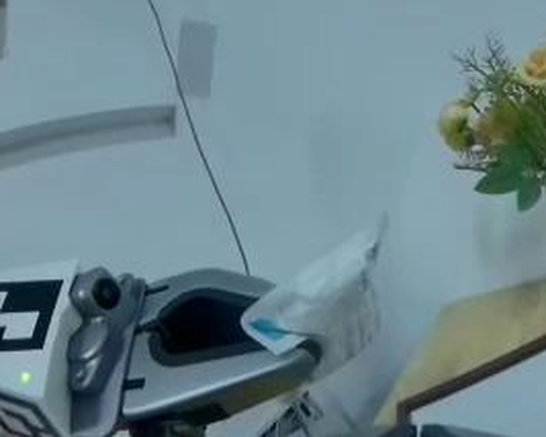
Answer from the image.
Operator: Where along the depth axis is point 246,21, counting from the camera, in metres?
Robot: 0.742m
Operator: Estimate the real-world distance between point 514,99 and point 146,139. Use metres.
Robot: 0.818m
Operator: Checking: how far is point 455,305 from my camera right now, in metres?
Robot: 0.470m
